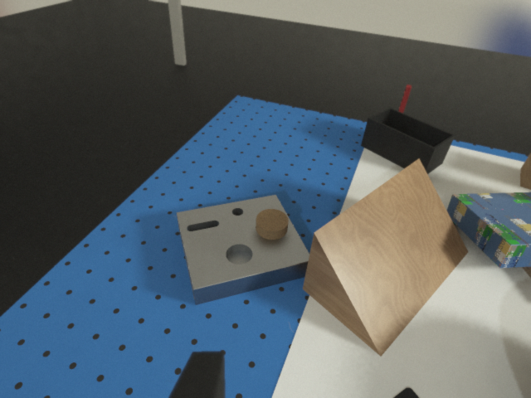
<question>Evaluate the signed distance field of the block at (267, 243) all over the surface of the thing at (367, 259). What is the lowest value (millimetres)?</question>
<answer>5</answer>
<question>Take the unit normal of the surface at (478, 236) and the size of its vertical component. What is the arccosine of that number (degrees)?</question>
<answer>90</answer>
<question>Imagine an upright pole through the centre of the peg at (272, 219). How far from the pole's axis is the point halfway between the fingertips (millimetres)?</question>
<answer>204</answer>
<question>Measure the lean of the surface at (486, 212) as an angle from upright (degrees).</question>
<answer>80</answer>
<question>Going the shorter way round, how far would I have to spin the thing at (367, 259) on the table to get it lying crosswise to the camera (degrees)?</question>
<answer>43</answer>
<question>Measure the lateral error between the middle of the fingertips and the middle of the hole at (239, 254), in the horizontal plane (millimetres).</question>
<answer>177</answer>
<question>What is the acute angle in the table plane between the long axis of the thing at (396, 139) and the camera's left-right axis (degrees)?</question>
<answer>48</answer>
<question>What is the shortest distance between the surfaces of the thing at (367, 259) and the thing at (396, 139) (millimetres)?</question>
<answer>82</answer>
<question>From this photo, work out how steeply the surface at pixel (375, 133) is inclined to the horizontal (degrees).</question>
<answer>90</answer>
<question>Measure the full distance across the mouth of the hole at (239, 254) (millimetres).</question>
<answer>23</answer>
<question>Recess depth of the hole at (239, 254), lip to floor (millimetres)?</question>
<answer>9</answer>
